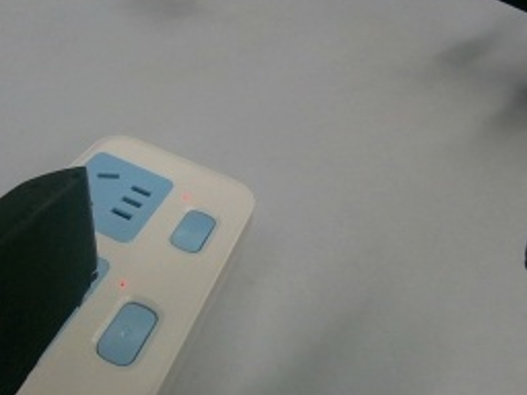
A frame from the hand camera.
Prompt: Which way should the white power strip be pushed to move it toward the middle of the photo, left or right?
Response: right

Prompt: If you were moving the white power strip instead, would you move it right or left, as the camera sees it, to put it dead centre?
Response: right

